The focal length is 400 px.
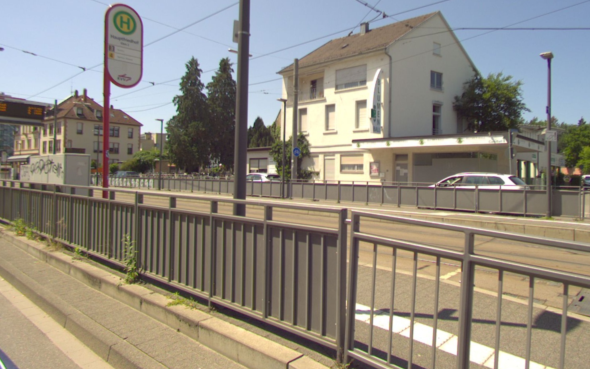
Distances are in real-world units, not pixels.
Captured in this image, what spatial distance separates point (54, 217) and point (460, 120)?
31.8m

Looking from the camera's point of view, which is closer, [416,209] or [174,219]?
[174,219]

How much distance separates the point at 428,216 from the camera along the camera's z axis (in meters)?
11.0

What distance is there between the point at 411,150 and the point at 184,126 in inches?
1300

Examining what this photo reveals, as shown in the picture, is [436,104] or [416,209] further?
[436,104]

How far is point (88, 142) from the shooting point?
260 ft

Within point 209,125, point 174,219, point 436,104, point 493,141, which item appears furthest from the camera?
point 209,125

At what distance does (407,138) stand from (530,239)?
67.1 feet

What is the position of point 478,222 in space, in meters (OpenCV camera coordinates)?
(4.68, 0.95, 9.98)

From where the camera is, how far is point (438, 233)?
10.00 m

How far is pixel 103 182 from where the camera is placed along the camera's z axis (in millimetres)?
5647

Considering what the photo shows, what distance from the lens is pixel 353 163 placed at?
29507 mm

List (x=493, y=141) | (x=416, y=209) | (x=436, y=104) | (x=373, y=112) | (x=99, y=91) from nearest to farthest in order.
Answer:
(x=99, y=91) < (x=416, y=209) < (x=493, y=141) < (x=373, y=112) < (x=436, y=104)

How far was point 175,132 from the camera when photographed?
1909 inches

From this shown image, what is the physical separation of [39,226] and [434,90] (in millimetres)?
28903

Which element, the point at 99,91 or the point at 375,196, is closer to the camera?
the point at 99,91

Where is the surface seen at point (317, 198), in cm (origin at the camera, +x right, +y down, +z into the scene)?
(101, 59, 1740)

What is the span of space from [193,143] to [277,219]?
3957cm

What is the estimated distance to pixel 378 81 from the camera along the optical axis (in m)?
27.4

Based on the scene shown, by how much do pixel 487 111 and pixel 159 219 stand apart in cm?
2590

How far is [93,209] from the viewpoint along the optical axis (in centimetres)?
526

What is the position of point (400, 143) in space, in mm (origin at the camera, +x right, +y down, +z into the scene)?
(6554, -2440, 24268)

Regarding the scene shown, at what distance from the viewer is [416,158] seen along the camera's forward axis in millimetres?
25881
